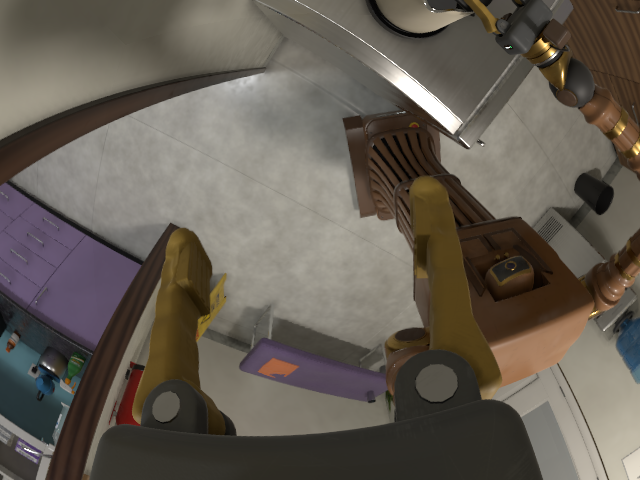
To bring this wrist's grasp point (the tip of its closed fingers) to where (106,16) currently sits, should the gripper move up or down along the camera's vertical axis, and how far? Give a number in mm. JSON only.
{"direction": "up", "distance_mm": 170}

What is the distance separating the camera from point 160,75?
0.301 meters

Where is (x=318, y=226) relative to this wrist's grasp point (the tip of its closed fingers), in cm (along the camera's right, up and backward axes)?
(-0.1, 7.3, -156.5)

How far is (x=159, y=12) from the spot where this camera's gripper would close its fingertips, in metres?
0.283

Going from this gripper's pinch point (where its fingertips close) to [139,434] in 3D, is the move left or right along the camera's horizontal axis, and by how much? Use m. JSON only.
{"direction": "left", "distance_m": 0.028}

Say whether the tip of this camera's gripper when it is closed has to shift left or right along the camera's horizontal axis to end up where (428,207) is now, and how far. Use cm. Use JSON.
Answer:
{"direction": "right", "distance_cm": 5.0}

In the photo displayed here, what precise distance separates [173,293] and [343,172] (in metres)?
1.474

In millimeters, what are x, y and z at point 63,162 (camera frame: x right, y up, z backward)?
(-1695, 512, -1324)

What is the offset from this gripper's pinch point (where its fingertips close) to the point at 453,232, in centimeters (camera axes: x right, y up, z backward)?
(5.5, -0.4, 4.2)

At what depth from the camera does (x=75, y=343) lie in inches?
40.74

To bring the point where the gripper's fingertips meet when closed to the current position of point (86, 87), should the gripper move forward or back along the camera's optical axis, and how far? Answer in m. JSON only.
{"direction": "forward", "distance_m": 0.033}

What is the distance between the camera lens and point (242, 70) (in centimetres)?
73.9

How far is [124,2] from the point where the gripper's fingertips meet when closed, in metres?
0.243

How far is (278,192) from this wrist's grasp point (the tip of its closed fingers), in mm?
1468

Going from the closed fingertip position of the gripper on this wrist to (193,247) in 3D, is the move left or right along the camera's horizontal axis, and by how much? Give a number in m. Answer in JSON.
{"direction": "left", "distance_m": 0.050}

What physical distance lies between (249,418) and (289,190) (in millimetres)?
1665

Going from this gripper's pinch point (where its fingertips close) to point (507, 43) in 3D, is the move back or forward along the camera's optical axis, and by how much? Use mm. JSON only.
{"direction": "forward", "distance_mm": 107}

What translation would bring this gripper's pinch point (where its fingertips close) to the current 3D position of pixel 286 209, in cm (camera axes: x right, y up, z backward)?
(-18.2, 16.7, -149.2)

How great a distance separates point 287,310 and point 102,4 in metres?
2.116

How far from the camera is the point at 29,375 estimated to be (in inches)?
39.56
